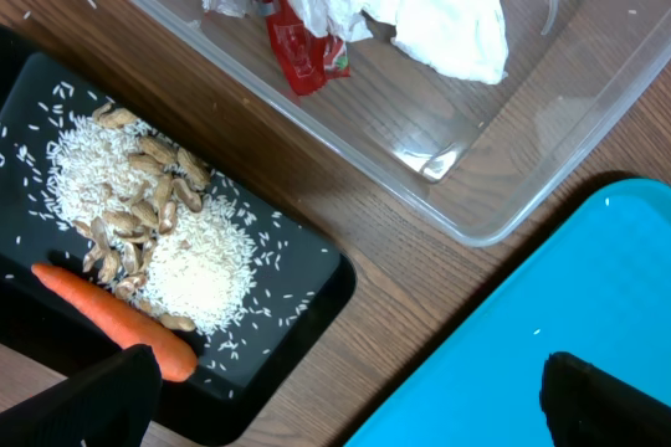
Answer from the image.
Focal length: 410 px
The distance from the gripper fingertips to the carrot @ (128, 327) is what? 25.9 centimeters
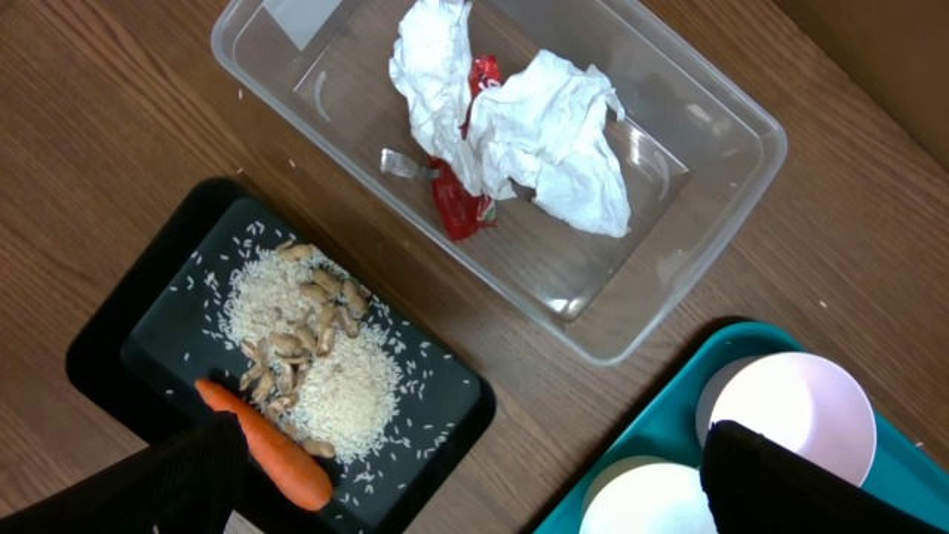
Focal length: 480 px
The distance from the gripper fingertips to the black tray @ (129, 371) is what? 39.0 centimeters
